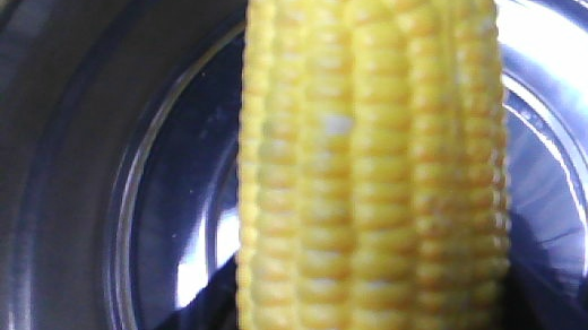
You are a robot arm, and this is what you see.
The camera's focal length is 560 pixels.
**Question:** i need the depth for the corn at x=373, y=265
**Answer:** 7.9 cm.

